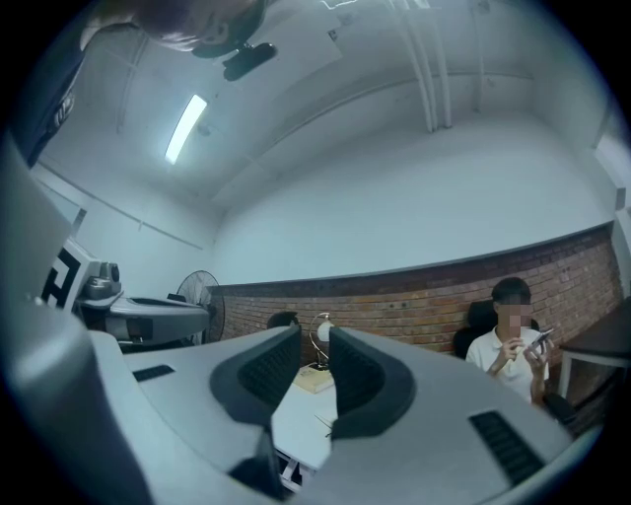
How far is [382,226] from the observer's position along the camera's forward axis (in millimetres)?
1056

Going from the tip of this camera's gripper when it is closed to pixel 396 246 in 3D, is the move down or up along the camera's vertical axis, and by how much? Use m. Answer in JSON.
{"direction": "up", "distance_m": 0.103}

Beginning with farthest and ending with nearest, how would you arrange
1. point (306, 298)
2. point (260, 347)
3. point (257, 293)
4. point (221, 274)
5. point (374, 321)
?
point (221, 274) → point (257, 293) → point (306, 298) → point (374, 321) → point (260, 347)

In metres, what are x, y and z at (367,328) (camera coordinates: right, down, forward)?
(0.353, 0.545, 0.976)

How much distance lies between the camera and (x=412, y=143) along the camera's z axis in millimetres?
1143

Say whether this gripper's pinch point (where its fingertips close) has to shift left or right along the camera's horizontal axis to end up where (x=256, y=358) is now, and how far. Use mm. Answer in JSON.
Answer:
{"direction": "left", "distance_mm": 22}

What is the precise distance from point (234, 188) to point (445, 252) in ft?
10.816

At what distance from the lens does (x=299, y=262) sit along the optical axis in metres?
1.357

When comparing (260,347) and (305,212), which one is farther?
(305,212)

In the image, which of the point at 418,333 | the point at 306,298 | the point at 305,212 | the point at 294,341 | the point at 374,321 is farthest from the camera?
the point at 305,212

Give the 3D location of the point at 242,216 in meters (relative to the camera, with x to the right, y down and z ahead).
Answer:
(-1.382, -0.670, 2.487)

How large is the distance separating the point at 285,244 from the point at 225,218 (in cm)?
239.9

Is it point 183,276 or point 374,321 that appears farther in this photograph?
point 183,276

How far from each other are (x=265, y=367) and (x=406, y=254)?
1030mm

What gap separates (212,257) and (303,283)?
2.444 meters

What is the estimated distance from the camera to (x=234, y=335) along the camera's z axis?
1711mm

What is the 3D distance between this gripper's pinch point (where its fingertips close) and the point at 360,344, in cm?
4.3

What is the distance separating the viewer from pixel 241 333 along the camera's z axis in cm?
164.9

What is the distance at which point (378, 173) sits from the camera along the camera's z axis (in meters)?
1.240

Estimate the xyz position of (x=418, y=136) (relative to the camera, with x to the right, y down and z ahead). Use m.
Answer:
(1.041, -1.213, 1.130)

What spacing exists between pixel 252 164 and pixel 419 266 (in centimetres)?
261.6

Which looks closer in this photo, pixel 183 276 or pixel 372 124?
pixel 372 124

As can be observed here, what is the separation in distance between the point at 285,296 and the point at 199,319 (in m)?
1.424

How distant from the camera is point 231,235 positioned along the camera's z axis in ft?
8.144

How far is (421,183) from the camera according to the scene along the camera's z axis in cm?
98.7

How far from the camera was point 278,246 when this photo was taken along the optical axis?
5.258ft

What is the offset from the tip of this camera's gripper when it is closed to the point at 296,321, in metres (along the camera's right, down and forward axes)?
(-0.156, 0.452, 0.939)
